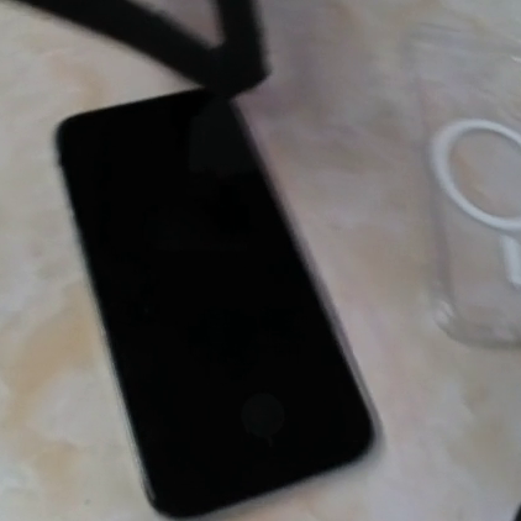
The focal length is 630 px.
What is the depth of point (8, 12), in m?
0.267
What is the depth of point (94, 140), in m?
0.227
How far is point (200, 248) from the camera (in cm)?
20.9
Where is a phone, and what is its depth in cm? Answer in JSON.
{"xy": [245, 404], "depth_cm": 18.2}
